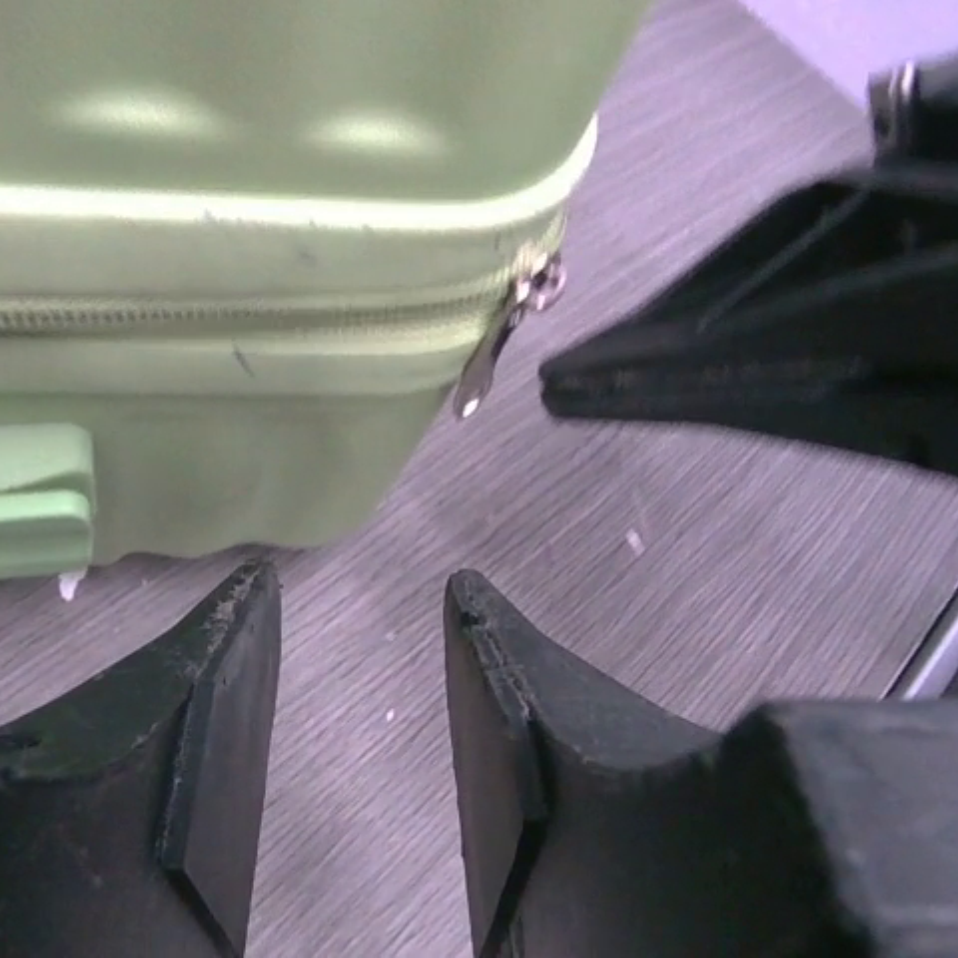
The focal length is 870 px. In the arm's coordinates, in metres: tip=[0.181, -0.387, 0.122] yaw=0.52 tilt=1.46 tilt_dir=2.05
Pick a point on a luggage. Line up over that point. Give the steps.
Luggage: pixel (30, 284)
Where the gripper would land: (253, 751)
Error right in the image: about -0.059 m
Error up in the image: about 0.022 m
Image right, in the arm's axes = (cos(yaw), sin(yaw)) = (cos(0.52), sin(0.52)) = (0.868, 0.497)
Image up, in the arm's axes = (-sin(yaw), cos(yaw)) = (-0.497, 0.868)
Move = error right * image right + error up * image up = -0.059 * (0.868, 0.497) + 0.022 * (-0.497, 0.868) = (-0.062, -0.010) m
Target = tip + move = (0.181, -0.387) + (-0.062, -0.010) = (0.119, -0.397) m
Length of the move = sqrt((-0.062)^2 + (-0.010)^2) = 0.063 m
Lined up to begin with (within 0.02 m)? 0.063 >= 0.02, so no
